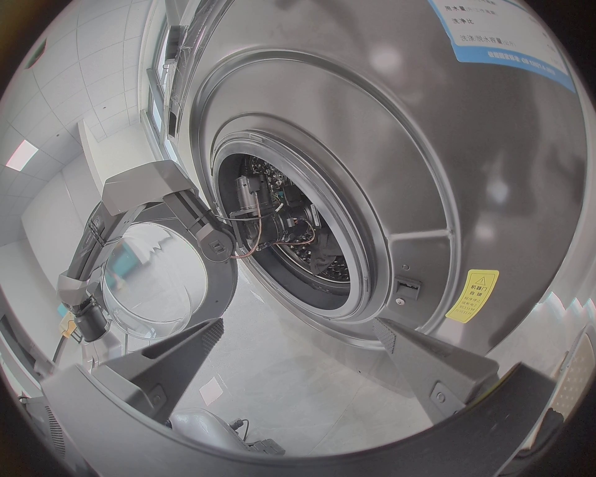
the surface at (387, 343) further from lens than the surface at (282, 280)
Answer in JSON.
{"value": false}
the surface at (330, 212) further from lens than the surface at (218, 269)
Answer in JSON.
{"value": false}
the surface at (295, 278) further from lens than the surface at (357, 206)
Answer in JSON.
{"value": true}
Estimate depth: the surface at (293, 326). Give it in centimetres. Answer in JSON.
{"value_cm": 59.1}
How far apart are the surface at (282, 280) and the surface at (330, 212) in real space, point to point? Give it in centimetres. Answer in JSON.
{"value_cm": 28.3}
